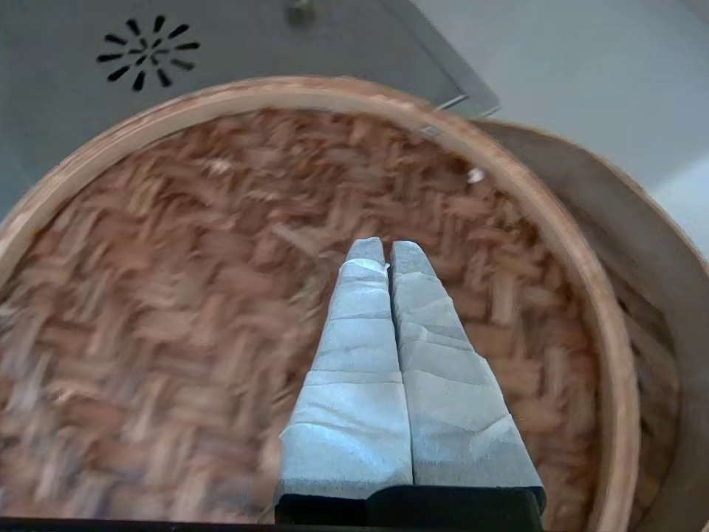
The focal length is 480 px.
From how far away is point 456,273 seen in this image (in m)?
0.203

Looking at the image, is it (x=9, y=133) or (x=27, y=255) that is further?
(x=9, y=133)

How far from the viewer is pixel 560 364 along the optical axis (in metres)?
0.189

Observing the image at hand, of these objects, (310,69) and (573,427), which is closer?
(573,427)

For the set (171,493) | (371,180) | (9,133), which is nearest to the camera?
(171,493)

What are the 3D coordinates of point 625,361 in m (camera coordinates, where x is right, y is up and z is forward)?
(0.105, -0.037, 0.185)

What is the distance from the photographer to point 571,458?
0.574 feet

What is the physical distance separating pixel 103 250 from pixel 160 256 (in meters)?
0.024

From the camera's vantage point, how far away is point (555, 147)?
0.288 metres

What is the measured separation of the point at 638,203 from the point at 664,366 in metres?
0.094

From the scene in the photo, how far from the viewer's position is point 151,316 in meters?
0.185

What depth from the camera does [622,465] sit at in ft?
0.559

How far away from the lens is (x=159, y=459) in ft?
0.538

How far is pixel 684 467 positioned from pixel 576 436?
10.5 cm

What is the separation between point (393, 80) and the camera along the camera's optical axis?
364mm

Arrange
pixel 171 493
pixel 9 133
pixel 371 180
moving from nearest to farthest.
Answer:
pixel 171 493 < pixel 371 180 < pixel 9 133

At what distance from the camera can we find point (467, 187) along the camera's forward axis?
0.222 meters

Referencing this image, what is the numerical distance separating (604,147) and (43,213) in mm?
368

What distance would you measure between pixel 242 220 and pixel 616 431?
16.8 centimetres

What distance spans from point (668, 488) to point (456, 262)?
15.9 cm

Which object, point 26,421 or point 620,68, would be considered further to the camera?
point 620,68

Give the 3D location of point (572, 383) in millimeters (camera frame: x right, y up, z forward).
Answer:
(85, -46, 186)

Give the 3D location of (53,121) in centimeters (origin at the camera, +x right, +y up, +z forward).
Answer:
(-21.5, 10.3, 33.5)
